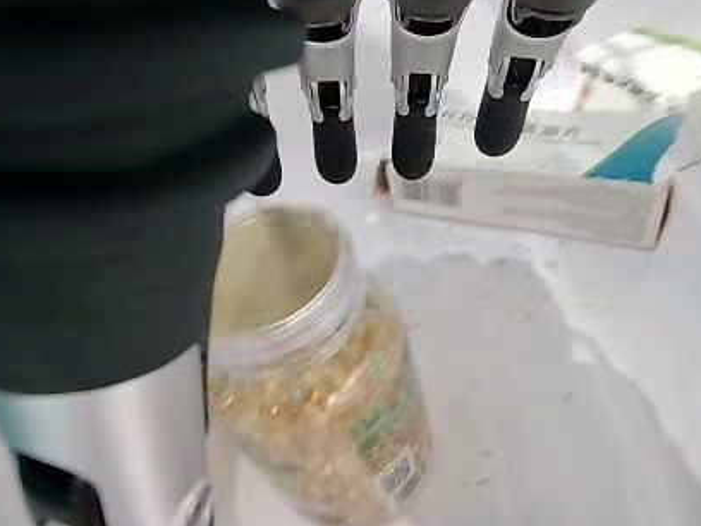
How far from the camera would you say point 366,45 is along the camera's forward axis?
29.2 cm

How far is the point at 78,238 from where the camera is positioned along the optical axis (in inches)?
2.06

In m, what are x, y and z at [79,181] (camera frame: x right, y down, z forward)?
(-0.025, -0.007, 0.052)

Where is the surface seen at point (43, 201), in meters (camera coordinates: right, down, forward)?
(-0.028, -0.005, 0.051)

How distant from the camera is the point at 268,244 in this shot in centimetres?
13.3

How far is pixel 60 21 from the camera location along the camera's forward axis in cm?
4.5

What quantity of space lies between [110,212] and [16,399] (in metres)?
0.026

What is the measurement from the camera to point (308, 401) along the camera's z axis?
122 mm

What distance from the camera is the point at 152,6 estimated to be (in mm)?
48

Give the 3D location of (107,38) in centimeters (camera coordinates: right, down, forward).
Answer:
(-2.0, -1.9, 4.7)

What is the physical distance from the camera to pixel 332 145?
0.453ft

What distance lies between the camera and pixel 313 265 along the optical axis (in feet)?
0.416

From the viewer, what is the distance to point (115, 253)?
5.5 cm
